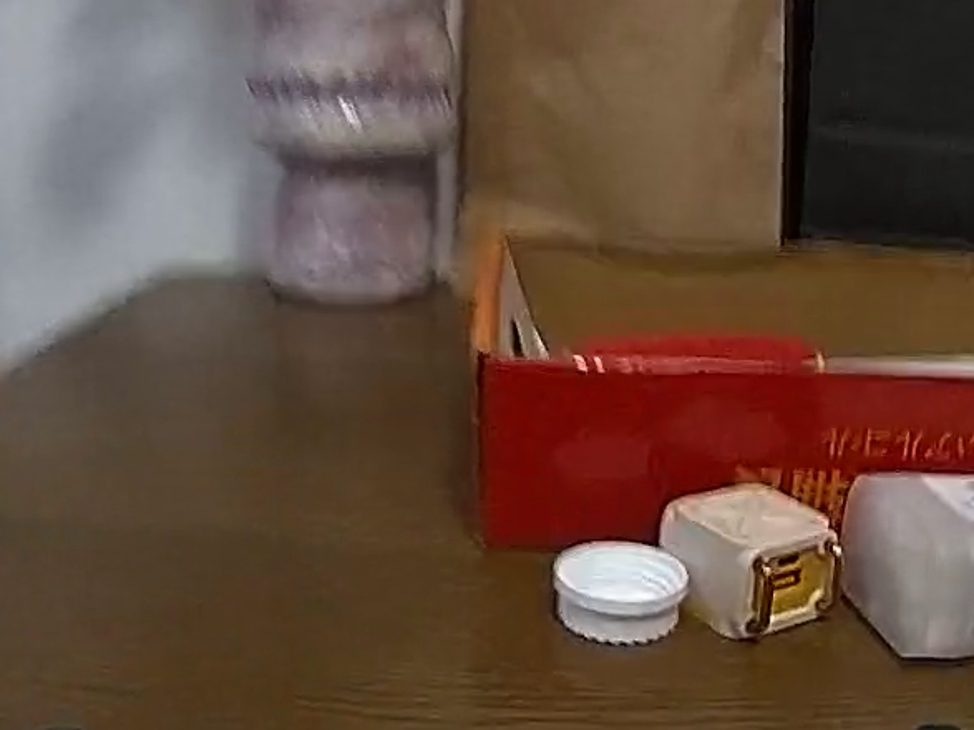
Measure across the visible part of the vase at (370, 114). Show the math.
Actual size ≈ 12.6 cm
Opposite edges: (254, 114), (455, 114)
Size in pixels = 455 − 254 = 201 px
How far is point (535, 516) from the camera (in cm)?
43.4
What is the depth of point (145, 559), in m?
0.42
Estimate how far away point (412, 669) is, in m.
0.36
